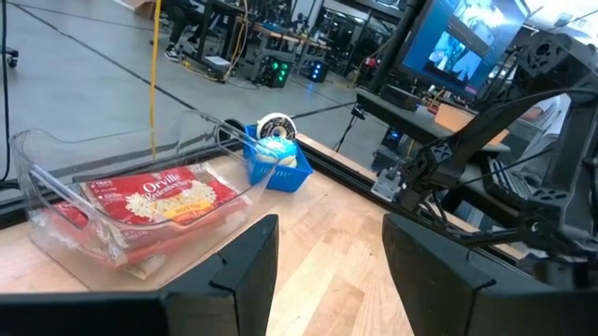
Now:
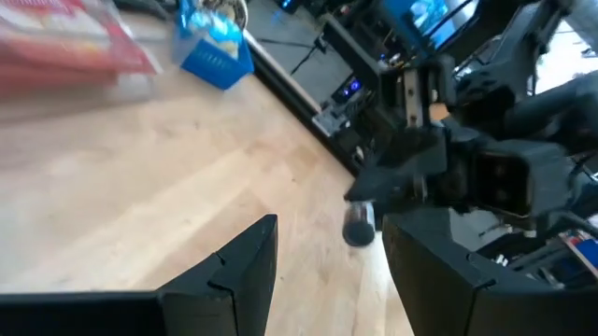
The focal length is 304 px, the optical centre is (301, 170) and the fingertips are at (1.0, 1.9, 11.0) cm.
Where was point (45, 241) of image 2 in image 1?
out of view
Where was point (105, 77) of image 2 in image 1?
[218, 222]
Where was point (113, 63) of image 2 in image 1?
[221, 211]
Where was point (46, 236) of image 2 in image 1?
out of view
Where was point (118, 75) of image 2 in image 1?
[226, 217]
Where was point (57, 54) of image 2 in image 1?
[192, 220]
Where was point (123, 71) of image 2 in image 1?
[229, 214]
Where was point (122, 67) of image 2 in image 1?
[228, 212]
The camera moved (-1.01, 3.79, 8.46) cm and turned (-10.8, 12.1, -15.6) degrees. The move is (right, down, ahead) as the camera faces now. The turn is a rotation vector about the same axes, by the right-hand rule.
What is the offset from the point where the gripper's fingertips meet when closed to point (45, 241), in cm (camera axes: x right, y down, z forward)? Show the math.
Same point in image 1: out of view, so can't triangulate
Estimated depth ~ 18.1 cm
Right of the camera ~ -15.5 cm
Down from the camera ~ 4.3 cm
From the fingertips = (right, down, depth) - fingertips = (-15.5, 4.3, 18.1) - (1.0, 1.9, 11.0) = (-16.5, 2.4, 7.1) cm
Between the fingers? no
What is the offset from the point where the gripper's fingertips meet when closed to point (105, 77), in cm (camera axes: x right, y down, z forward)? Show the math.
Same point in image 1: (218, 222)
Lens distortion: small
Without the rotation = (218, 222) rotated by (10.8, -12.1, 15.6) degrees = (141, 131)
Disparity in y = 131 - 77 = 54 px
Pixels from centre = 131 - 170 = -39 px
Depth = (focal length * move down - pixels from centre * move ahead) / disparity = (304 * 3.79 - (-39) * 8.46) / 54 = (1152.16 - (-329.94)) / 54 = 1482.1 / 54 = 27.4 cm
Right of the camera ~ -17.9 cm
Down from the camera ~ -8.6 cm
From the fingertips = (right, down, depth) - fingertips = (-17.9, -8.6, 27.4) - (1.0, 1.9, 11.0) = (-18.9, -10.5, 16.4) cm
Between the fingers? no
